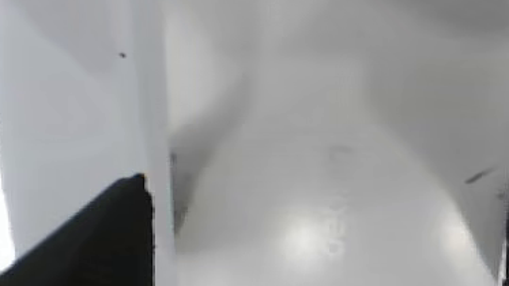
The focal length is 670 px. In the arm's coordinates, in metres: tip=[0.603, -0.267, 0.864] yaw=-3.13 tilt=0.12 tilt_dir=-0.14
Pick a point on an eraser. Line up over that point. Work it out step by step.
Eraser: pixel (350, 116)
Going straight down, the gripper lands at: (325, 217)
Gap right in the picture ≈ 0.004 m
Gap up in the picture ≈ 0.023 m
Picture right, in the arm's axes = (cos(yaw), sin(yaw)) = (cos(-3.13), sin(-3.13)) = (-1.000, -0.012)
Picture up, in the arm's axes = (-sin(yaw), cos(yaw)) = (0.012, -1.000)
Move = gap right × picture right + gap up × picture up = 0.004 × (-1.000, -0.012) + 0.023 × (0.012, -1.000) = (-0.004, -0.023) m
New position = tip + move = (0.603, -0.267) + (-0.004, -0.023) = (0.599, -0.290) m
Distance to move = √((-0.004)² + (-0.023)²) = 0.023 m
Lined up before the move (within 0.02 m)? 0.023 ≥ 0.02, so no
